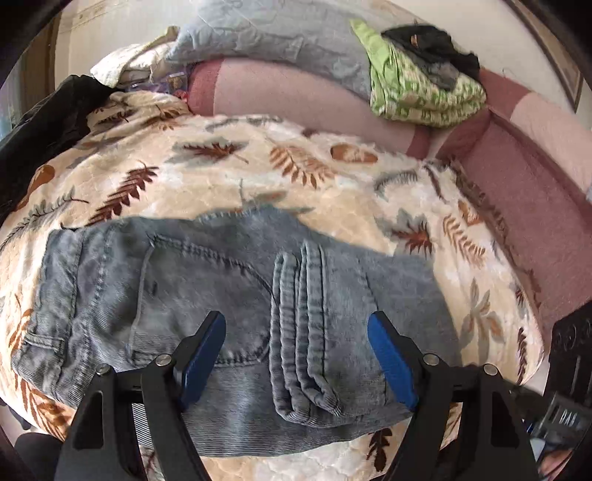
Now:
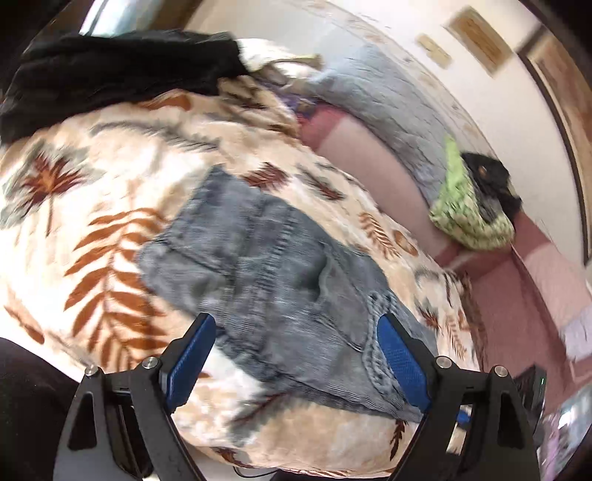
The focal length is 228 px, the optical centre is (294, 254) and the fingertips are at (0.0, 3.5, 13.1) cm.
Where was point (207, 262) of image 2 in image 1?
[45, 345]
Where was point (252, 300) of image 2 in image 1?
[78, 366]
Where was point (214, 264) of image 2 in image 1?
[52, 343]
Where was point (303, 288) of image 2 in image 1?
[126, 326]
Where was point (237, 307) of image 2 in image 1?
[64, 382]
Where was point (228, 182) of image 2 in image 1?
[55, 246]
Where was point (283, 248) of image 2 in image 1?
[98, 287]
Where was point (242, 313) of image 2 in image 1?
[67, 387]
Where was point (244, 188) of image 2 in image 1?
[66, 242]
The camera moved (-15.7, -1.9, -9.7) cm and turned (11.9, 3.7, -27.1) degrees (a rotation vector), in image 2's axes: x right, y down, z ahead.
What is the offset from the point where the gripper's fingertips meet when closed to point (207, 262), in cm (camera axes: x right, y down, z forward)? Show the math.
Match in image 1: (45, 345)
Lens distortion: too large to triangulate
Estimated depth ≈ 16.6 cm
Right of the camera ≈ -6.7 cm
Down from the camera ≈ 0.6 cm
From the fingertips = (right, down, depth) − fingertips = (-6.7, 0.6, 16.6) − (0.0, 3.5, 13.1) = (-6.7, -2.9, 3.5) cm
If I closed now, would that point be between the fingertips? no
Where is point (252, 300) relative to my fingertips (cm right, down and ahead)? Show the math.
Match in image 1: (78, 366)
Lens distortion: too large to triangulate
Estimated depth ≈ 17.0 cm
Right of the camera ≈ -3.3 cm
Down from the camera ≈ 3.5 cm
From the fingertips = (right, down, depth) − fingertips = (-3.3, 3.5, 17.0) − (0.0, 3.5, 13.1) = (-3.3, 0.0, 3.9) cm
If I closed now, would that point be between the fingertips? no
